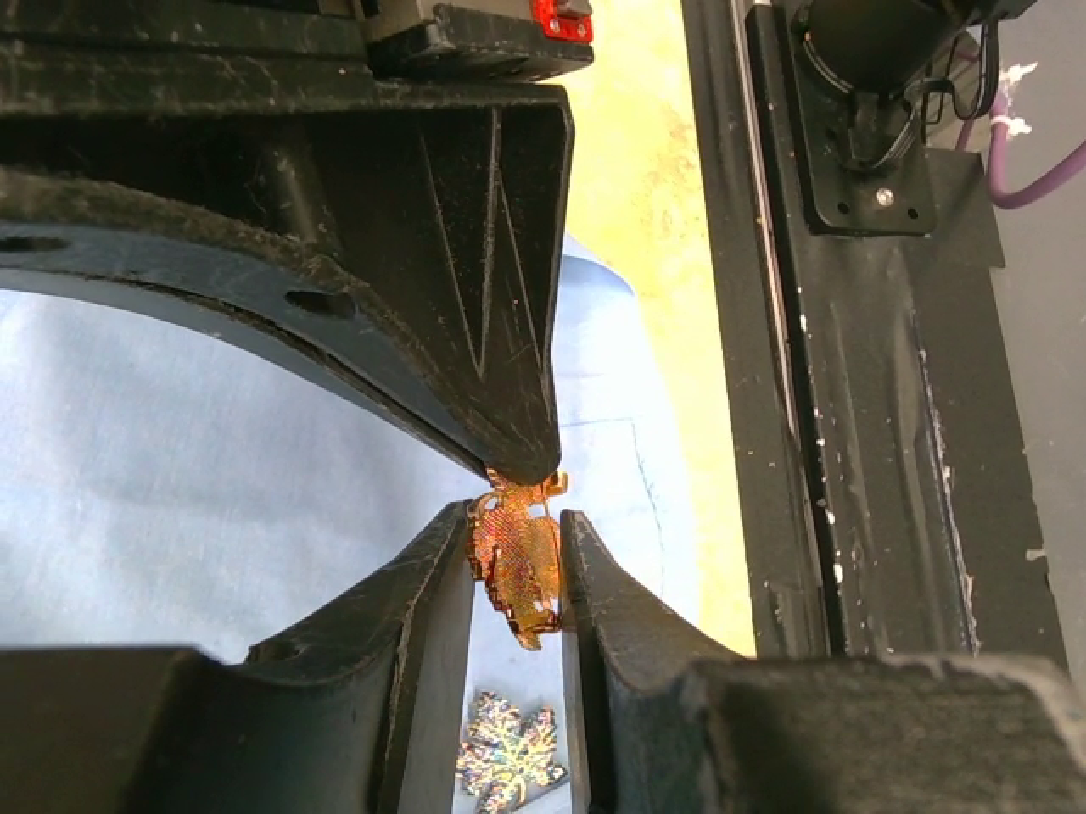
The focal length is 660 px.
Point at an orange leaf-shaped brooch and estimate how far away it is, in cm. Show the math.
Pixel: (515, 543)
Edge pixels: (510, 627), (519, 485)
Size in pixels = sqrt((519 - 510)**2 + (627 - 485)**2) = 142 px
Real size ~ 3.0 cm
Distance = focal length * real size / size in pixels = 660 * 3.0 / 142 = 13.9 cm
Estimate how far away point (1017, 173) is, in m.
0.357
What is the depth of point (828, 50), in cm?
31.9
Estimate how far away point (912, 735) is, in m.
0.031
